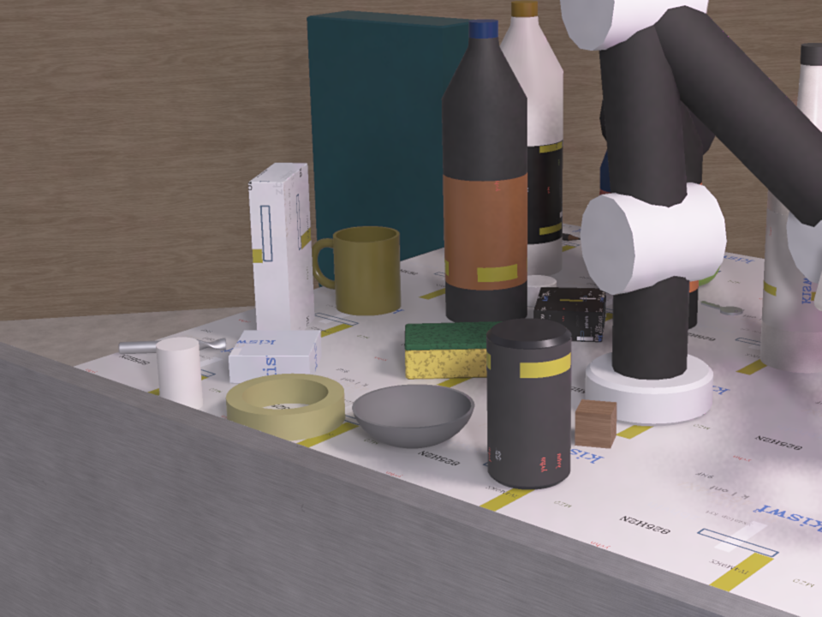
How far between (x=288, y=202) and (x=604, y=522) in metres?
0.53

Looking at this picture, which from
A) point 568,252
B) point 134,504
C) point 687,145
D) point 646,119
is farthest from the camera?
point 568,252

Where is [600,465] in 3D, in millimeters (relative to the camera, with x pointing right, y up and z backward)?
(153, -127, -1198)

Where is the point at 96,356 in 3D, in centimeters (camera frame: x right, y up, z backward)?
(-91.9, -14.1, -433.0)

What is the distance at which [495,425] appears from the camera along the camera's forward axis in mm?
1152

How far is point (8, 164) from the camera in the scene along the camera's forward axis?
4547 mm

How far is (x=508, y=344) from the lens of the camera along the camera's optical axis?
1.12 m

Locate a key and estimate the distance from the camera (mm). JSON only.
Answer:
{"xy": [724, 309], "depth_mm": 1576}

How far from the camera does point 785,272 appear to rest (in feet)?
4.51

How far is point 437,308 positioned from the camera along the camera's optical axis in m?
1.61

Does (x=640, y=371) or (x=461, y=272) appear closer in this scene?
(x=640, y=371)

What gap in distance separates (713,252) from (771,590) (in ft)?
1.18

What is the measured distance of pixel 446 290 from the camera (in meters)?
1.57

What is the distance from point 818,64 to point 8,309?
147.05 inches

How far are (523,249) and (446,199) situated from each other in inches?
3.81

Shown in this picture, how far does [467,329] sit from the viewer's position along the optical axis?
143.1 cm

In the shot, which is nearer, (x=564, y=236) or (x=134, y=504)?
(x=134, y=504)

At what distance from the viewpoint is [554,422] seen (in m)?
1.14

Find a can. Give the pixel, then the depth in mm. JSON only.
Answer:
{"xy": [528, 403], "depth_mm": 1131}
